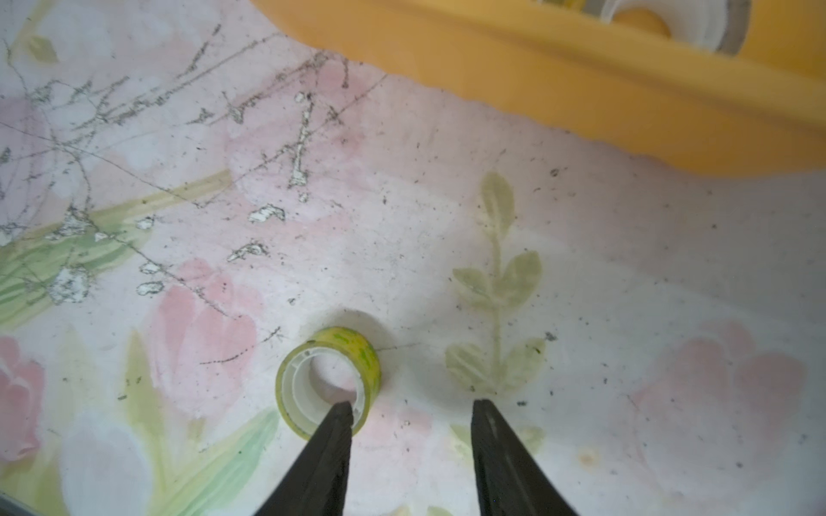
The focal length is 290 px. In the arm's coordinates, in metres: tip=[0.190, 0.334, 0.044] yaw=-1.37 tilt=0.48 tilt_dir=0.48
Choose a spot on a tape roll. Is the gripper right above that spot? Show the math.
Tape roll: at (340, 342)
Spot straight below the gripper: (420, 377)
Error right in the picture ≈ -0.031 m
Error up in the picture ≈ 0.017 m
Picture right, in the arm's axes = (cos(yaw), sin(yaw)) = (cos(-1.37), sin(-1.37)) = (0.199, -0.980)
Picture up, in the arm's axes = (-sin(yaw), cos(yaw)) = (0.980, 0.199)
Move = error right * picture right + error up * picture up = -0.031 * (0.199, -0.980) + 0.017 * (0.980, 0.199) = (0.010, 0.034) m
New position = tip + move = (0.190, 0.334) + (0.010, 0.034) = (0.200, 0.368) m
Length of the move = sqrt(0.010^2 + 0.034^2) = 0.035 m
Lined up (within 0.02 m)? 0.035 >= 0.02, so no
